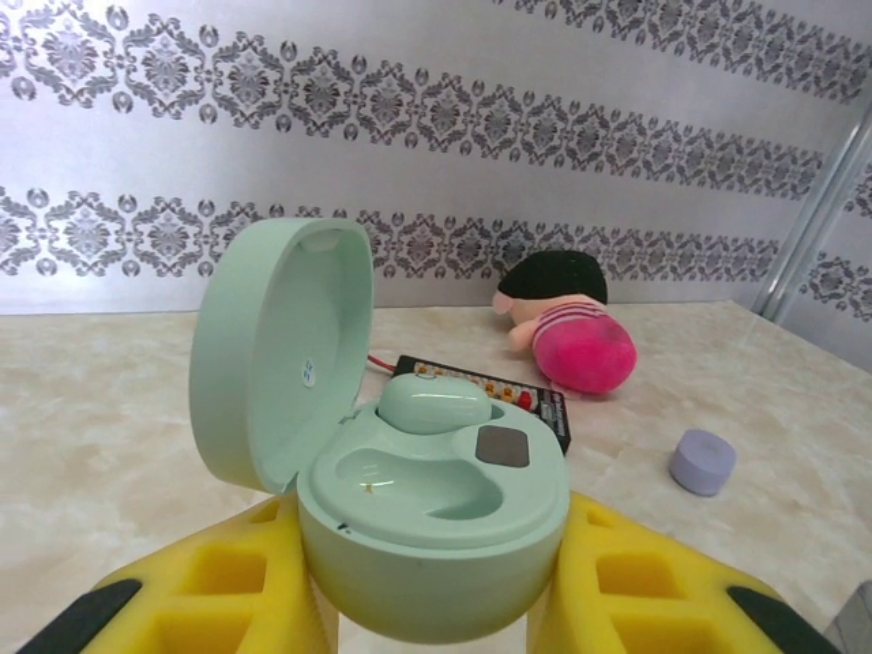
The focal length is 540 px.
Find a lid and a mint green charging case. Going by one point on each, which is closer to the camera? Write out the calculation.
Lid: at (286, 312), depth ≈ 9.0 cm
Mint green charging case: at (431, 538), depth ≈ 6.2 cm
Compare the depths: 6.2 < 9.0
Closer to the camera: mint green charging case
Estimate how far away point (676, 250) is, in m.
0.74
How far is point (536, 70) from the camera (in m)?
0.53
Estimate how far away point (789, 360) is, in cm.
66.9
